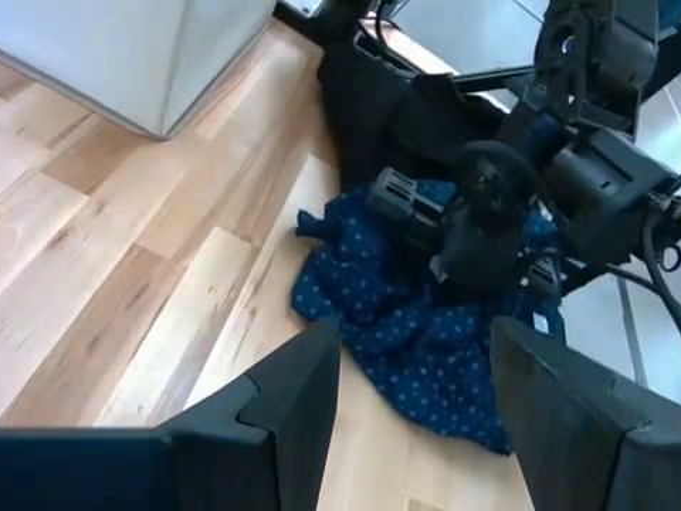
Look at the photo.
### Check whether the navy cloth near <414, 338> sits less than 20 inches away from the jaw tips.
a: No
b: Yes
b

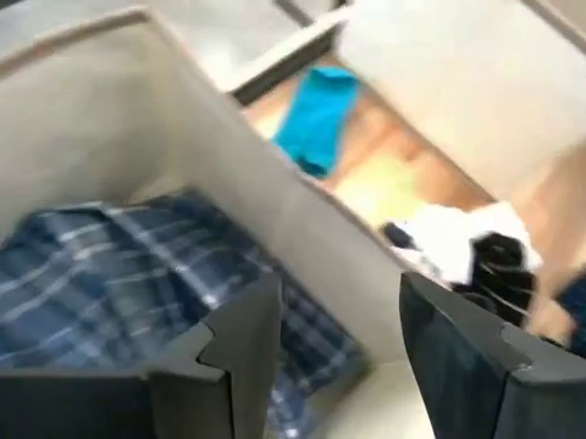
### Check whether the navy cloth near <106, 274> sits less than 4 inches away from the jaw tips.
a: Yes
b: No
b

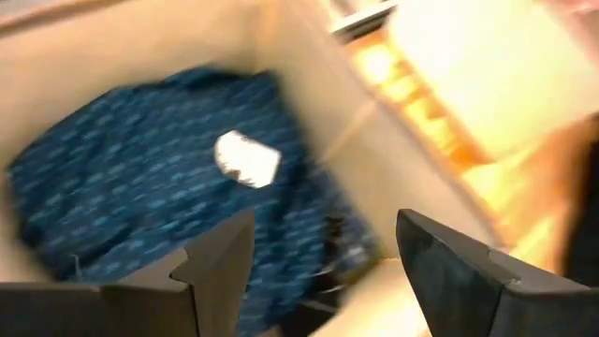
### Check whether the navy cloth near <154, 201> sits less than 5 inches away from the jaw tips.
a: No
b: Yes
a

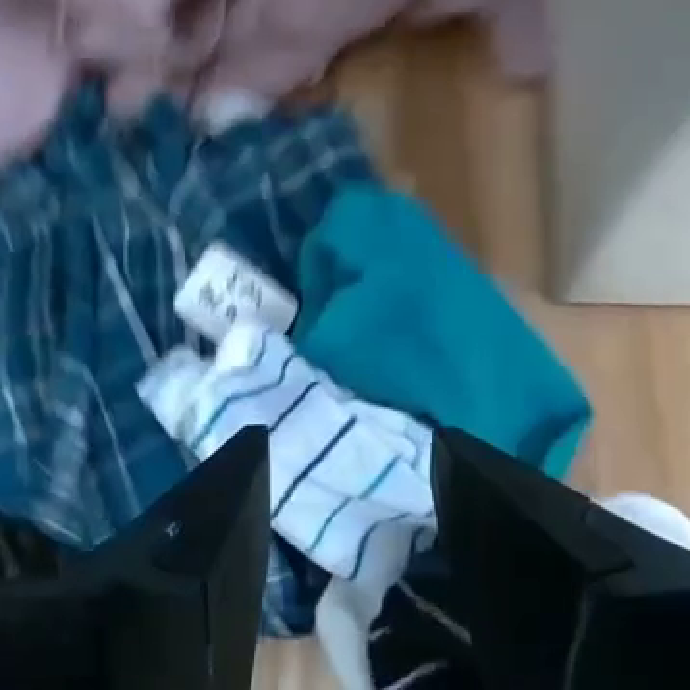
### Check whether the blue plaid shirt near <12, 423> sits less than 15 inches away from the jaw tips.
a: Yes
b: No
a

